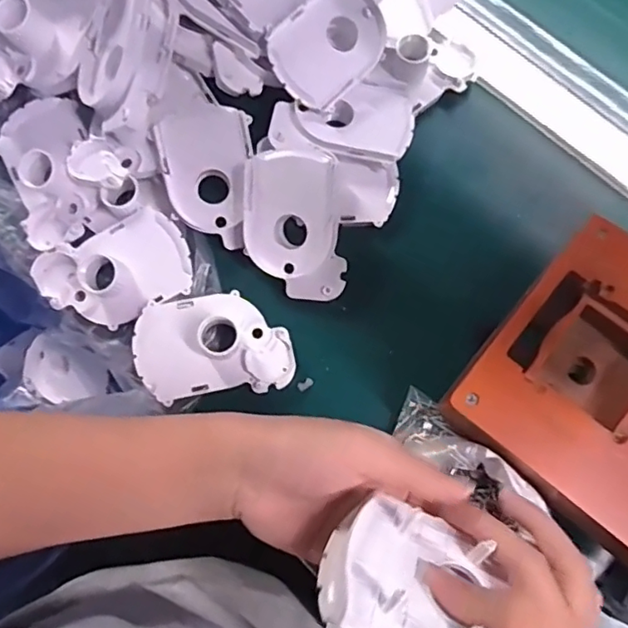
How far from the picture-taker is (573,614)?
0.767 feet

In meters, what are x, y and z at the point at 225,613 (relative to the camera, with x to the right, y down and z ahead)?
(-0.063, 0.214, 0.406)

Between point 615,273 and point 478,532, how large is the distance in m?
0.180

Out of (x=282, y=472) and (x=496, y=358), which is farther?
(x=496, y=358)

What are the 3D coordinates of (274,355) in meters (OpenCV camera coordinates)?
(-0.027, 0.028, 0.384)

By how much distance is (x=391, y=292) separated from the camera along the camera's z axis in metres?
0.403

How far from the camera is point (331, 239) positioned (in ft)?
1.256

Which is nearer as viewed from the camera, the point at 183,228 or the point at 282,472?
the point at 282,472

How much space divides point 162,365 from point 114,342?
0.141 feet

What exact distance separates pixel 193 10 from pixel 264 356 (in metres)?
0.250

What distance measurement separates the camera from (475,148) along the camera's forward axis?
1.447ft

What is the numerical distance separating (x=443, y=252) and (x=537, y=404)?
135 millimetres

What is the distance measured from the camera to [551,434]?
0.316 meters

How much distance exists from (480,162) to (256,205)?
179mm

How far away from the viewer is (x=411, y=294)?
403 millimetres

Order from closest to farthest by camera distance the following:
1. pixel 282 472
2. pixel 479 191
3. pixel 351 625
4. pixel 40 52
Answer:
pixel 351 625 < pixel 282 472 < pixel 40 52 < pixel 479 191

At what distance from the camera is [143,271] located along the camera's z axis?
15.48 inches

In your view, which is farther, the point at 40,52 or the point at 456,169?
the point at 456,169

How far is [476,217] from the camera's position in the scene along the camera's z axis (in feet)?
1.367

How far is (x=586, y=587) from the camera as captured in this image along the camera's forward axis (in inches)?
9.59

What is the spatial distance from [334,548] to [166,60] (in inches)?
12.97

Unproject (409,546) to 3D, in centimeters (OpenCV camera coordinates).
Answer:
(4.3, 10.5, 25.5)

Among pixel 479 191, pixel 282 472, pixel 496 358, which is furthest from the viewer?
pixel 479 191
